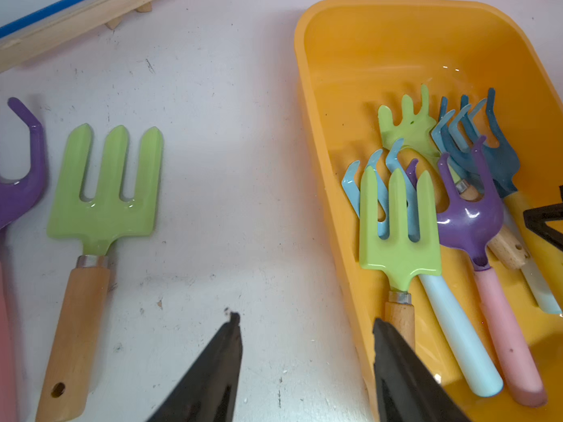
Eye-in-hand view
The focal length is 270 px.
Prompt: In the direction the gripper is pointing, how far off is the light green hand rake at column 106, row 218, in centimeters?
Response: 10.8 cm

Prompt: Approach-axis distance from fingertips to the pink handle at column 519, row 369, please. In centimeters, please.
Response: 6.8 cm

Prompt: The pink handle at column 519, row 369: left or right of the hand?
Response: right

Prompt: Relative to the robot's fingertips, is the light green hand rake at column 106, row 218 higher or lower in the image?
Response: higher

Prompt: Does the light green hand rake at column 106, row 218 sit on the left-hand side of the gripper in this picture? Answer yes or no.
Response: yes

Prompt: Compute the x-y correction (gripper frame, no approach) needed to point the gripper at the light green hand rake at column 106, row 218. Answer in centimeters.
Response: left: 14.9 cm and down: 2.4 cm

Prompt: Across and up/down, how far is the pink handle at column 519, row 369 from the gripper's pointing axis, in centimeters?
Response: right: 17.3 cm and down: 13.3 cm

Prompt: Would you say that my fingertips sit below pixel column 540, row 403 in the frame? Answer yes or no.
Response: no

